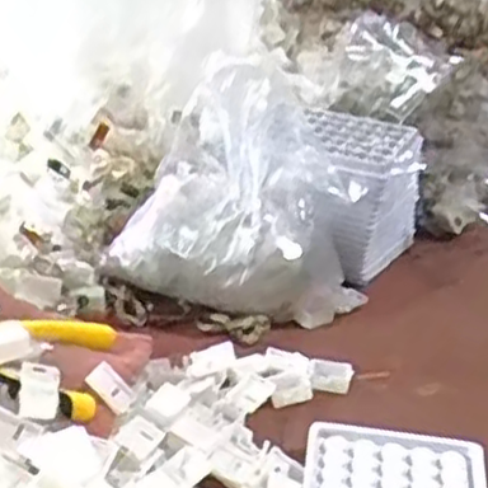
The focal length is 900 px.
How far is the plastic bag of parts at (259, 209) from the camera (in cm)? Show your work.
Endpoints: (180, 116), (411, 242)
Real size ≈ 18.9 cm
Apparent size = √((411 − 180)² + (242 − 116)²) = 263 px
Depth = focal length × real size / apparent size = 900 × 18.9 / 263 = 64.7 cm
